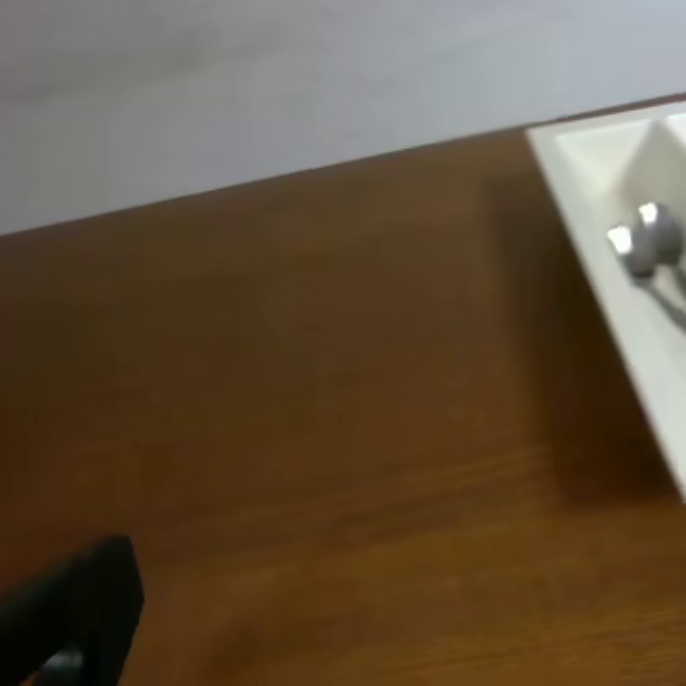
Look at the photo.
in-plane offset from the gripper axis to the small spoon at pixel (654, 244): 13.5 cm to the right, then 4.1 cm down
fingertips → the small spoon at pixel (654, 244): 33.3 cm
